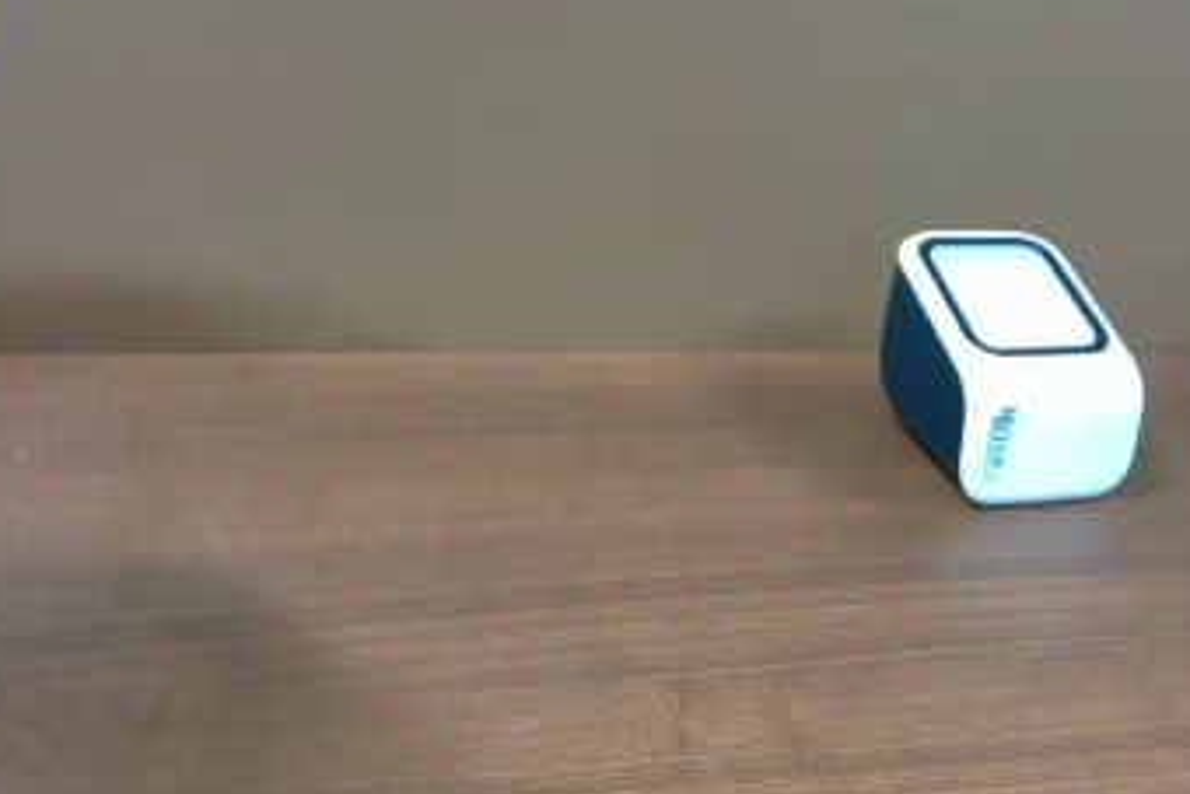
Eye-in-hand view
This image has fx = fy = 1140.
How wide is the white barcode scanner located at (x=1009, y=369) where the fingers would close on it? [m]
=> Just about 0.113 m.
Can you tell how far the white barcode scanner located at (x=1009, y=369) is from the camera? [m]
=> That's 0.479 m.
